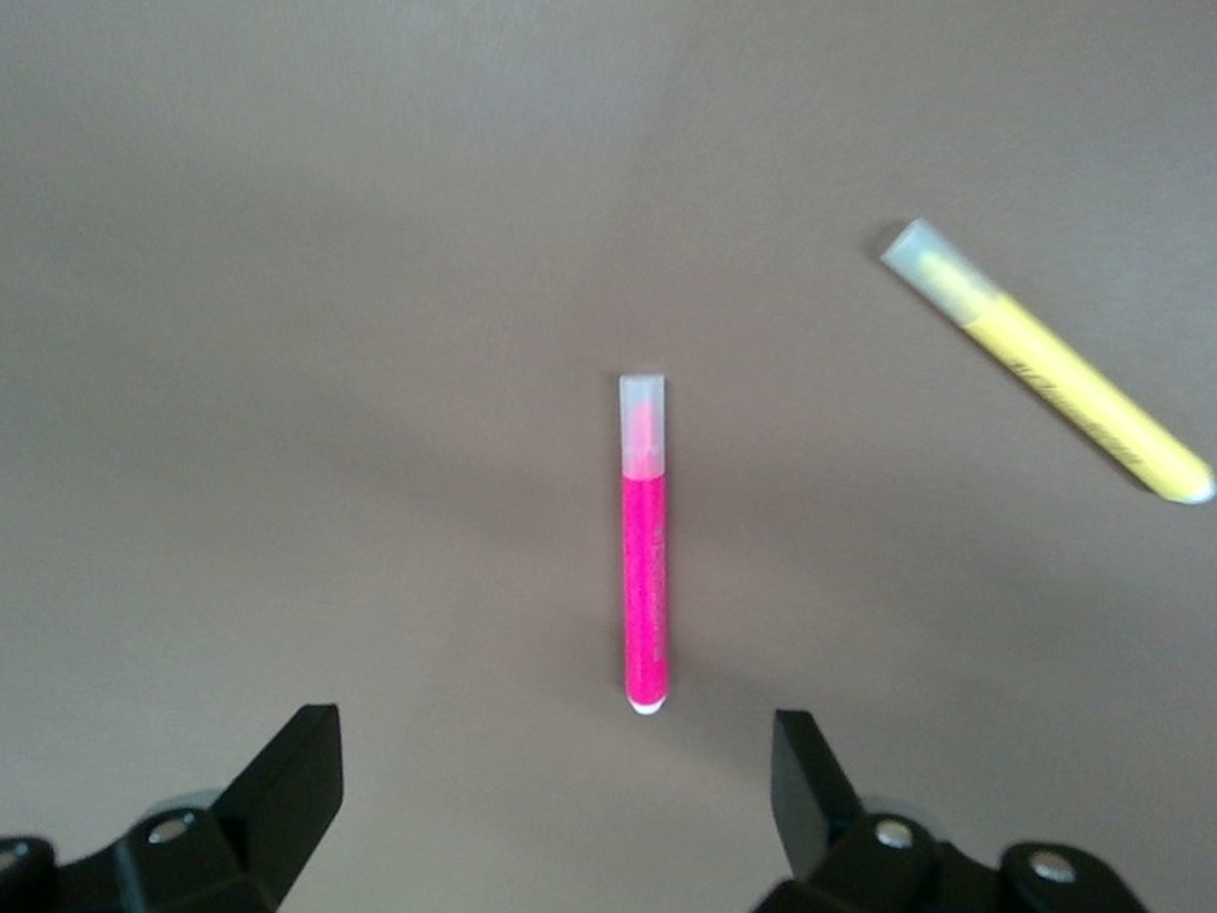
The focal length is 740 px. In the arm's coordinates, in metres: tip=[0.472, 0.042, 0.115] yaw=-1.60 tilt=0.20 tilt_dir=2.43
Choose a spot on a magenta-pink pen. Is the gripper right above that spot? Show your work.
Magenta-pink pen: pixel (643, 493)
Where the gripper would land: (620, 536)
Gap right in the picture ≈ 0.008 m
Gap up in the picture ≈ 0.019 m
Picture right, in the arm's axes = (cos(yaw), sin(yaw)) = (cos(-1.60), sin(-1.60)) = (-0.029, -1.000)
Picture up, in the arm's axes = (-sin(yaw), cos(yaw)) = (1.000, -0.029)
Move = gap right · picture right + gap up · picture up = 0.008 · (-0.029, -1.000) + 0.019 · (1.000, -0.029) = (0.019, -0.009) m
Goal = tip + move = (0.472, 0.042) + (0.019, -0.009) = (0.491, 0.033) m
Distance to move = √(0.019² + (-0.009)²) = 0.021 m
Lined up (within 0.02 m)? 0.021 ≥ 0.02, so no
